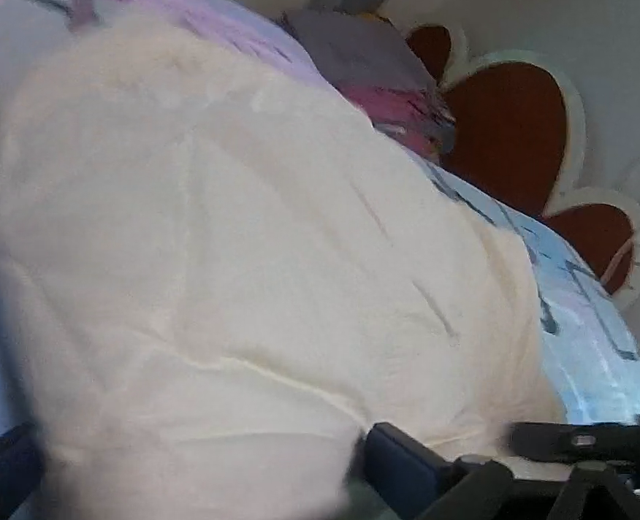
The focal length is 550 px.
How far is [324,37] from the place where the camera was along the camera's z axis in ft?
5.428

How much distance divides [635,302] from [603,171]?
1.316 feet

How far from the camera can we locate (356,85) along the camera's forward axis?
152.9cm

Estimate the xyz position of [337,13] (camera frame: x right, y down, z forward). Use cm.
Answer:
(9.0, -86.4, 177.6)

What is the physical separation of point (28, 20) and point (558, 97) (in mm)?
1606

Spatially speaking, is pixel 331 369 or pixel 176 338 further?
pixel 331 369

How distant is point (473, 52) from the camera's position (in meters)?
1.865

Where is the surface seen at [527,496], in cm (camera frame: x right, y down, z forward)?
(4.0, 4.1, 8.8)

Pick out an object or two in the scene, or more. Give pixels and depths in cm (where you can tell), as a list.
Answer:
- cream quilted jacket (242, 274)
- red heart-shaped headboard (505, 135): 166.6 cm

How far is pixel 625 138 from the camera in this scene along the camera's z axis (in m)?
1.422

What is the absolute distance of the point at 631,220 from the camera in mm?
1341

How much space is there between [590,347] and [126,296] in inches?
31.87

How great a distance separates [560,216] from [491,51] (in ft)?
2.363

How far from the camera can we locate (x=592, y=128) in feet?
4.952

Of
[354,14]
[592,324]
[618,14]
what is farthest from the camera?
[354,14]

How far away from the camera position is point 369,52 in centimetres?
165.0

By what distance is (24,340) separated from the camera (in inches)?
5.16

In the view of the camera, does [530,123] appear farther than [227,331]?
Yes
